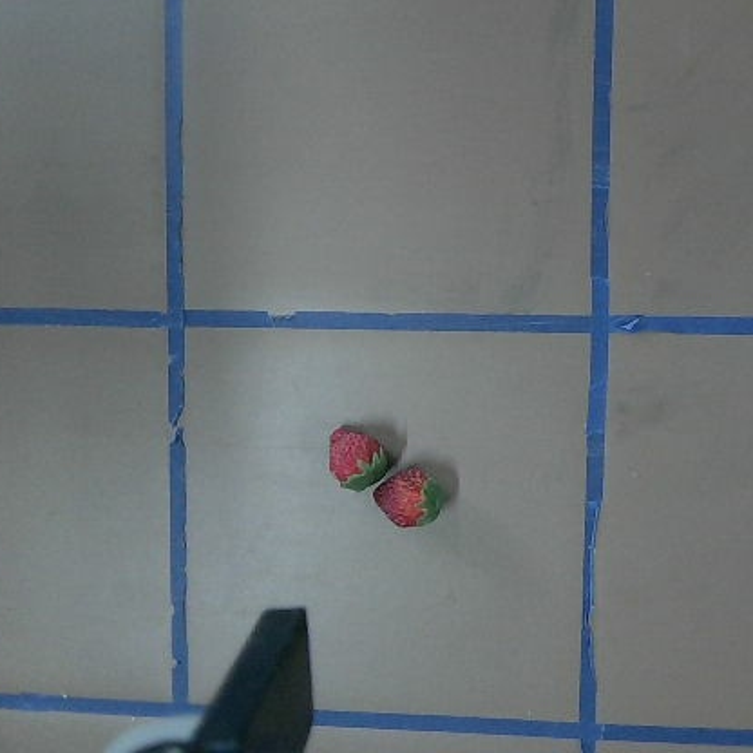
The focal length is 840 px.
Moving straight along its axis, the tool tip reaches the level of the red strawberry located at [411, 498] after 29.0 centimetres.
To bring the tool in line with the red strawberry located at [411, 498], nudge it left.
